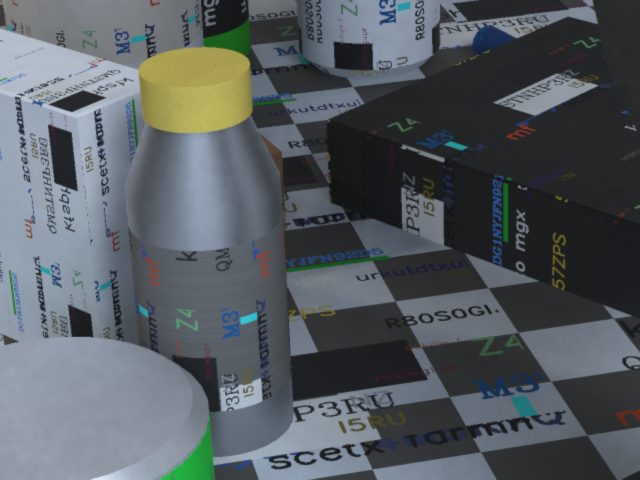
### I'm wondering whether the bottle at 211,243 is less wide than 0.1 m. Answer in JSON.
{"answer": true}

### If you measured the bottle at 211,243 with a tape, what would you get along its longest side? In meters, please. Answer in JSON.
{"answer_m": 0.115}

